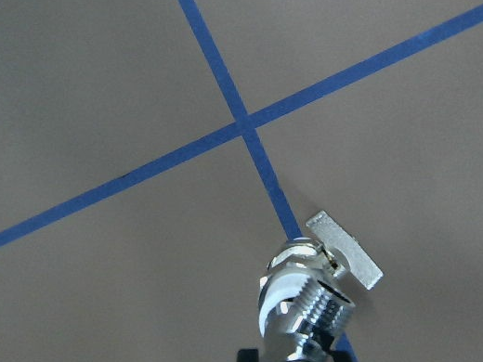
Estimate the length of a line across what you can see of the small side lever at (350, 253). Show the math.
Real size ~ 4.8 cm
Endpoints: (313, 216), (377, 281)
Size in the image = sqrt((377 - 313)**2 + (281 - 216)**2) = 91 px
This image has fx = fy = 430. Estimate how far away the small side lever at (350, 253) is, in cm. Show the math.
Distance from the camera = focal length * real size / size in the image = 430 * 4.8 / 91 = 22.7 cm
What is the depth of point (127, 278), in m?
0.307
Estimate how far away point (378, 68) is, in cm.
27.5
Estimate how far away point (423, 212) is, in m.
0.272
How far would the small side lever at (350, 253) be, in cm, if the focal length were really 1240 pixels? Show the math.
Distance from the camera = focal length * real size / size in the image = 1240 * 4.8 / 91 = 65.4 cm
